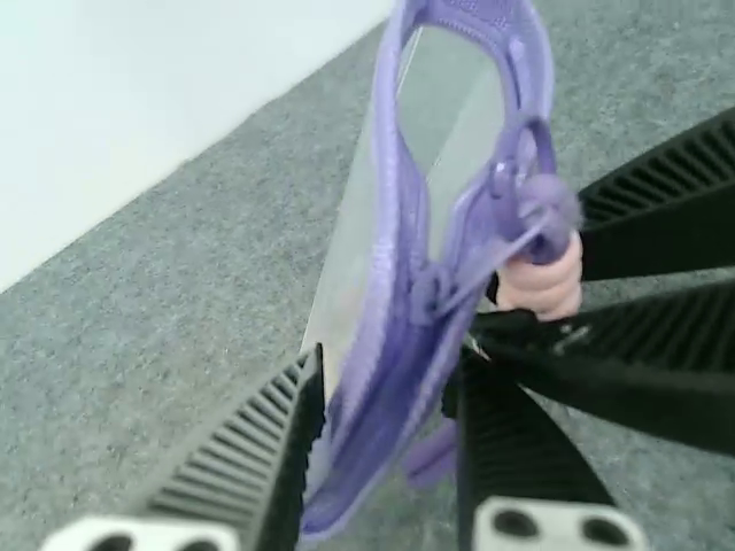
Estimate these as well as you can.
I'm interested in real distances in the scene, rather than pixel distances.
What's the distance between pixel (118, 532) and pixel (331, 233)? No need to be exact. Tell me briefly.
The distance of pixel (118, 532) from pixel (331, 233) is about 12in.
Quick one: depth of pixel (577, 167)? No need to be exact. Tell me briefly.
Pixel (577, 167) has a depth from the camera of 14in.
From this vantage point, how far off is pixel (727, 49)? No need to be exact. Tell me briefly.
From the viewpoint of this photo, pixel (727, 49) is 16in away.
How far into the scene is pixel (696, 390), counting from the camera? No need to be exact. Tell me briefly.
The estimated depth of pixel (696, 390) from the camera is 3in.
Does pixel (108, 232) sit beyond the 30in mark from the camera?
Nope
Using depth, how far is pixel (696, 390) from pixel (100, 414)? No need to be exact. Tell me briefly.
The real-world distance between pixel (696, 390) and pixel (100, 414) is approximately 13in.
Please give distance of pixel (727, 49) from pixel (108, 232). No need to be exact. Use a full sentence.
In the real scene, pixel (727, 49) and pixel (108, 232) are separated by 21in, point to point.
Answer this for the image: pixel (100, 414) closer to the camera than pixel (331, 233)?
Yep
